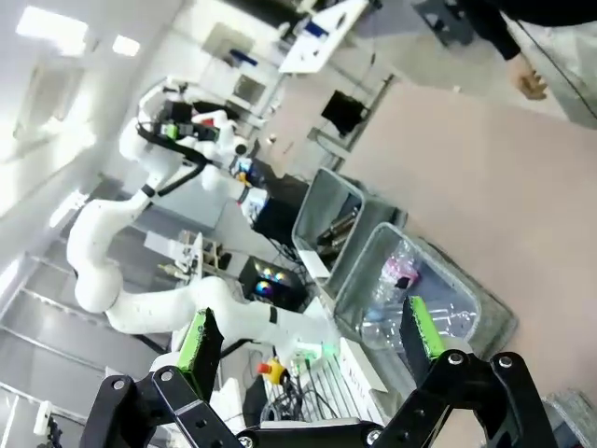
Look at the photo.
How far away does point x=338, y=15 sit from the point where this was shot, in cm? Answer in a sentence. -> From the lens, point x=338, y=15 is about 182.3 cm away.
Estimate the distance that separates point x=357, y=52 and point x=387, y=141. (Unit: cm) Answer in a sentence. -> Going straight from point x=357, y=52 to point x=387, y=141 covers 264.2 cm.
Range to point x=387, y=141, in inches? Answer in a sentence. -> From where the picture was taken, point x=387, y=141 is about 34.1 in away.
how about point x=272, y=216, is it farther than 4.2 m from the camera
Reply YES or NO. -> NO
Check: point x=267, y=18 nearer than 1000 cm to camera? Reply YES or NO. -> YES
